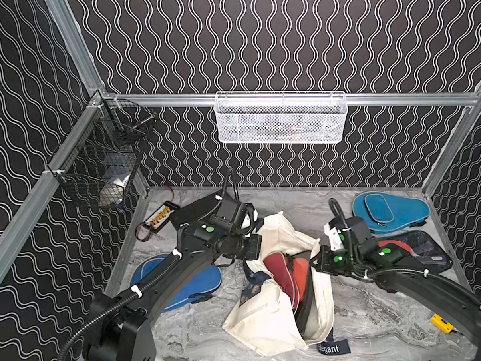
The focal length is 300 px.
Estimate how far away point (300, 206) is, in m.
1.173
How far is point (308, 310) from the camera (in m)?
0.782
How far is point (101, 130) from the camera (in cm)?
98.6
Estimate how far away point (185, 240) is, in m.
0.570
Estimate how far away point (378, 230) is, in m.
1.083
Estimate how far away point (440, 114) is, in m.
1.017
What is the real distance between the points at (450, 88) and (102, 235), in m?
1.212
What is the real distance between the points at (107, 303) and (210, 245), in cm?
19.5
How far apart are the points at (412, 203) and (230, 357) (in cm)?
83.7
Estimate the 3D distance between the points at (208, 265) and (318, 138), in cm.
55.6
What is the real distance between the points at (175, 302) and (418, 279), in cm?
67.4
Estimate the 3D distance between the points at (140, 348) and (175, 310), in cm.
48.6
